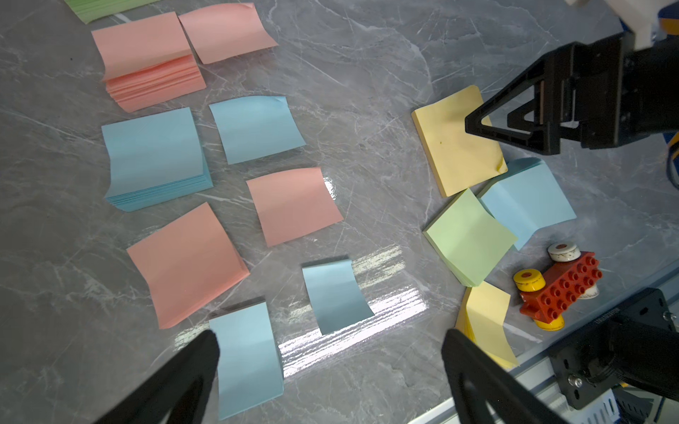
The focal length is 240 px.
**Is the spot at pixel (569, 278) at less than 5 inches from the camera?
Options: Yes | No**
No

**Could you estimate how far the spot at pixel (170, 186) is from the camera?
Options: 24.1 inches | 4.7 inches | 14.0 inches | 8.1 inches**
8.1 inches

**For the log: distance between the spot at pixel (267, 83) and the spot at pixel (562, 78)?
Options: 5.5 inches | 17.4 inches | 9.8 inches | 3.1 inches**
9.8 inches

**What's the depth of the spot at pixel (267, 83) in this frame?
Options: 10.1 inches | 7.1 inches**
10.1 inches

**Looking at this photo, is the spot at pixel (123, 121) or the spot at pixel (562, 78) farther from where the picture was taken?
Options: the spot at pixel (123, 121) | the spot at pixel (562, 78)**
the spot at pixel (123, 121)

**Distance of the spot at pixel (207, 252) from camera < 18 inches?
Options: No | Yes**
Yes

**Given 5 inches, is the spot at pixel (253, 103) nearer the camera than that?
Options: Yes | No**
No

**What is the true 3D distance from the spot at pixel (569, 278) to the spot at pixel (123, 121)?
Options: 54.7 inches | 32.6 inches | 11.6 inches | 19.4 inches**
19.4 inches

